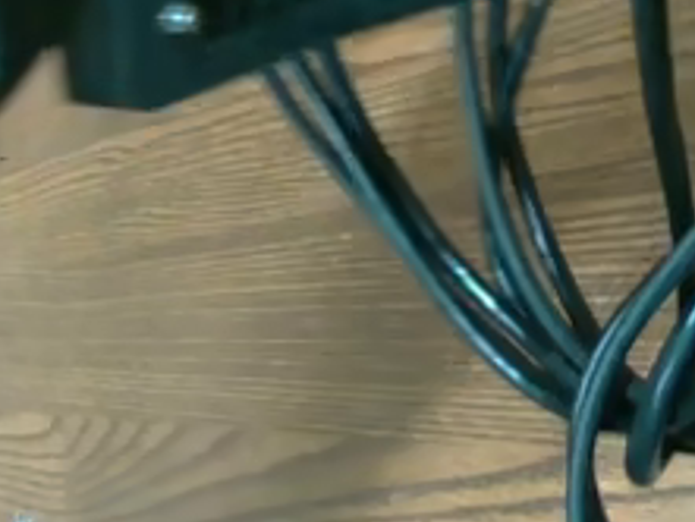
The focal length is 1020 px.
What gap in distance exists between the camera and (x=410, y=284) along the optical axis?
1.245ft

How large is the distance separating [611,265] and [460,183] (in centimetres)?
7.5

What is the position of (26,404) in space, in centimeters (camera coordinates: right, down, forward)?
(-19.1, 8.4, 60.9)

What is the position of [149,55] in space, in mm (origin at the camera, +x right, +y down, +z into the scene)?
(-36, -38, 186)

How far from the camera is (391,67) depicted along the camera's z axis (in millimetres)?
412

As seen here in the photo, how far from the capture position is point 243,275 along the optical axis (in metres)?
0.465

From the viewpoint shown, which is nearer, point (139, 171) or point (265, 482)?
point (265, 482)

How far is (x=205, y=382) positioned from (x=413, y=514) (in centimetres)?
14.7

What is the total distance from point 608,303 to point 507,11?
0.133 metres

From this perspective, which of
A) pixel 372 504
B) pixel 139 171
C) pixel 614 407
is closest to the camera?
pixel 614 407

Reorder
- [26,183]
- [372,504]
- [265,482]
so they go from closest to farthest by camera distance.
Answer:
1. [372,504]
2. [265,482]
3. [26,183]

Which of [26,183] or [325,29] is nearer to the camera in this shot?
[325,29]

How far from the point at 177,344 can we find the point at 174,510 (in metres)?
0.078

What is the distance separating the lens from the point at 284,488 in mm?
414

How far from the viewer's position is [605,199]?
321mm

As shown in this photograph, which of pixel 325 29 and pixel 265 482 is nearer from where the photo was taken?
pixel 325 29

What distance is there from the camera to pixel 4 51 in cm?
16.4

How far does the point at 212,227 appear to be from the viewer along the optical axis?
492 mm

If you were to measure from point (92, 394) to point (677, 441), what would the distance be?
0.438m

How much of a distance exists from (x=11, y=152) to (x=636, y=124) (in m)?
0.520

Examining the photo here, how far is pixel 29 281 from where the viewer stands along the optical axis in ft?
2.106

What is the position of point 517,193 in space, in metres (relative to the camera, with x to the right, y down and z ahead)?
(0.034, -0.014, 0.207)

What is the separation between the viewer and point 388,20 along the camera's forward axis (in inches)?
7.49
